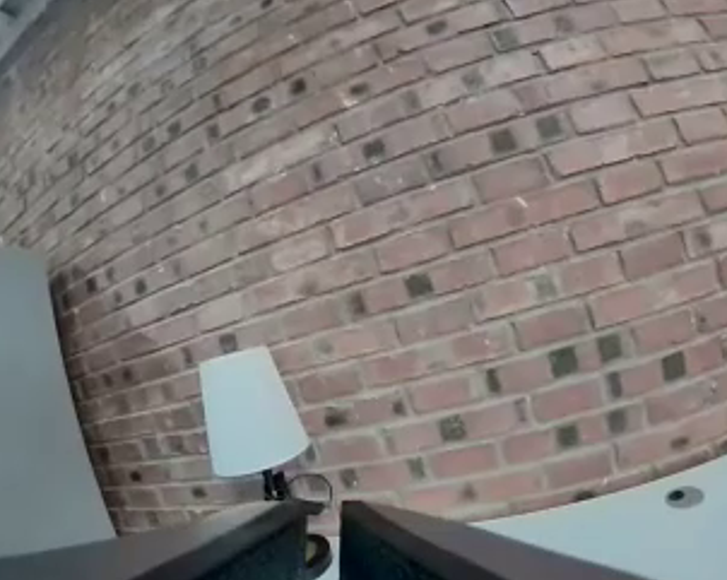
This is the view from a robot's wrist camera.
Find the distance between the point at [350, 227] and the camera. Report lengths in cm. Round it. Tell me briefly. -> The point at [350, 227] has a depth from the camera of 60 centimetres.
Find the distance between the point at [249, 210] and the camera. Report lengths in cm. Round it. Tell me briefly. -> The point at [249, 210] has a depth from the camera of 64 centimetres.
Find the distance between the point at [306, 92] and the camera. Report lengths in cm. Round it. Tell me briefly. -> The point at [306, 92] has a depth from the camera of 62 centimetres.
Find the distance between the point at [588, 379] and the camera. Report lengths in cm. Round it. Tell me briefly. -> The point at [588, 379] has a depth from the camera of 51 centimetres.
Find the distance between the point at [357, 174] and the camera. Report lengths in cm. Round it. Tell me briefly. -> The point at [357, 174] has a depth from the camera of 60 centimetres.
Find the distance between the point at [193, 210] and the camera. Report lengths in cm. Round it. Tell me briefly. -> The point at [193, 210] has a depth from the camera of 66 centimetres.
